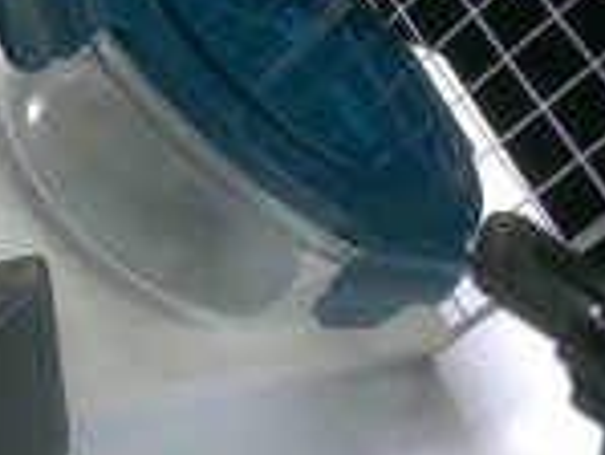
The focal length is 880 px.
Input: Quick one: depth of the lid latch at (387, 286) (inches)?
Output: 9.9
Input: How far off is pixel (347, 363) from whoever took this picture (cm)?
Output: 30.2
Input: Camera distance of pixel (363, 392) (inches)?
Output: 12.4
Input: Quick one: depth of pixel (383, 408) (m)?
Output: 0.317
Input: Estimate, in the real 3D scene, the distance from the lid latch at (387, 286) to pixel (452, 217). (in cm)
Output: 3.5
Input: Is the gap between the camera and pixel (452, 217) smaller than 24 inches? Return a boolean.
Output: True
